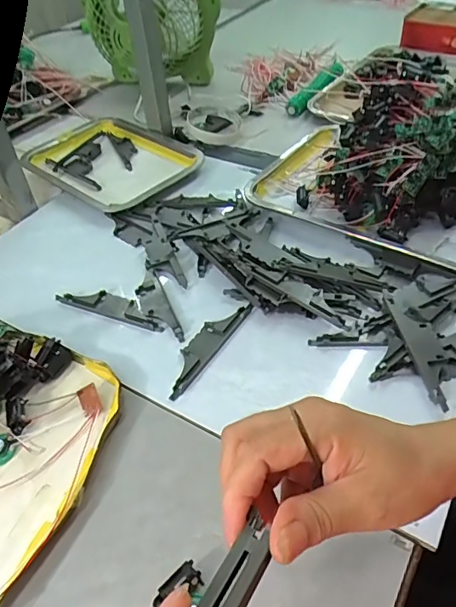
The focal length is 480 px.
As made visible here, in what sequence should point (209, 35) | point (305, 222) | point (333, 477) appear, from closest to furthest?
1. point (333, 477)
2. point (305, 222)
3. point (209, 35)

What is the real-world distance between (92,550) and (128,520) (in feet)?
0.104

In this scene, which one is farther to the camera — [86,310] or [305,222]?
[305,222]

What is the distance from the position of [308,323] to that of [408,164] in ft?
0.763

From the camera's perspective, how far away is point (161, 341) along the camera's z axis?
497mm

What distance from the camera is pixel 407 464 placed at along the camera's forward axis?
23.1cm

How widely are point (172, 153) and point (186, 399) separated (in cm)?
45.0

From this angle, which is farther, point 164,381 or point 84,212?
point 84,212

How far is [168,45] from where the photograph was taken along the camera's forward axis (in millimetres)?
850

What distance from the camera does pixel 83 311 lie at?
0.537m

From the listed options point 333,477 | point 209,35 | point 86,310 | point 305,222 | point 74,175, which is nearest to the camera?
point 333,477

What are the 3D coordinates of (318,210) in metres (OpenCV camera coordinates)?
(0.117, -0.120, 0.625)

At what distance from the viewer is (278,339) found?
489mm

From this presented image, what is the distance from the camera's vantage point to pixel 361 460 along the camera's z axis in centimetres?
22.6

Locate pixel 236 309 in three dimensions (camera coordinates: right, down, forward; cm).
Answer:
(0.9, 0.6, 51.9)

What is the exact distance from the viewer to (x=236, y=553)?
0.201 metres

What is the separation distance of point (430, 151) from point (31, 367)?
490mm

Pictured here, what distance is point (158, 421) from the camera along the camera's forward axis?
435mm

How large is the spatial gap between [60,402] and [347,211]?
1.263 ft

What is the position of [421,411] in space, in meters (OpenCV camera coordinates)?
(0.174, 0.097, 0.434)

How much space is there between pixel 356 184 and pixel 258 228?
134 millimetres

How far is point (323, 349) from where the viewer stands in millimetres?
476
